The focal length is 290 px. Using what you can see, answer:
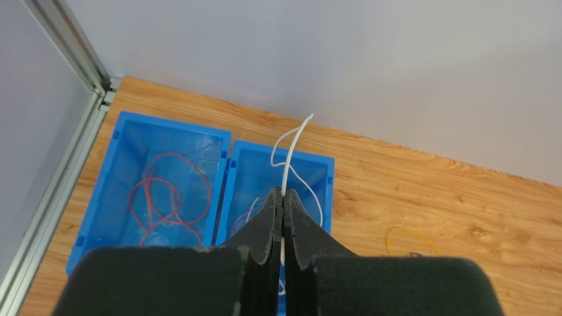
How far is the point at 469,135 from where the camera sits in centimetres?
53.0

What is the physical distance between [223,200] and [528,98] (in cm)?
46.4

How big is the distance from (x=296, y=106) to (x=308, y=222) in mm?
449

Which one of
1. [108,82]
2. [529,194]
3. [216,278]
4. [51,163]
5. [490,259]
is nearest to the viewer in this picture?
[216,278]

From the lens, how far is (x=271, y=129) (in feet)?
1.808

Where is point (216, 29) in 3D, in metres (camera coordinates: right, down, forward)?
(-0.093, -0.178, 0.384)

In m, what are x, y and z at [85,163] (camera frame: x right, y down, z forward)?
(-0.322, 0.004, 0.456)

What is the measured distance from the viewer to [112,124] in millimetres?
485

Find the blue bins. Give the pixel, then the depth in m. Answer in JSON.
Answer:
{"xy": [174, 126], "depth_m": 0.394}

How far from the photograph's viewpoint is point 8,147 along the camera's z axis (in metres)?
0.377

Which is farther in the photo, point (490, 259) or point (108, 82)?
point (490, 259)

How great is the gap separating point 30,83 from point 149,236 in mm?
271

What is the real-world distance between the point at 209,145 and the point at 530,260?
68.3cm

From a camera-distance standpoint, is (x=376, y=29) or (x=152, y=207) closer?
(x=376, y=29)

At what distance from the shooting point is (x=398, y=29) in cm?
33.8

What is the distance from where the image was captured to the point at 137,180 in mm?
460

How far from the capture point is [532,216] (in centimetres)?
62.5

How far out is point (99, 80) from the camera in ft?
1.673
